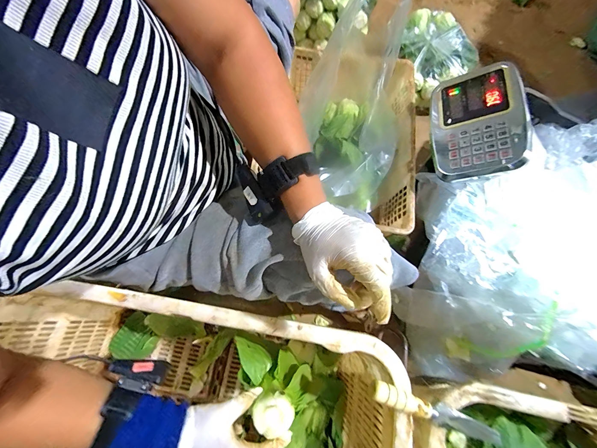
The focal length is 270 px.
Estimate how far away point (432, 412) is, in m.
0.353
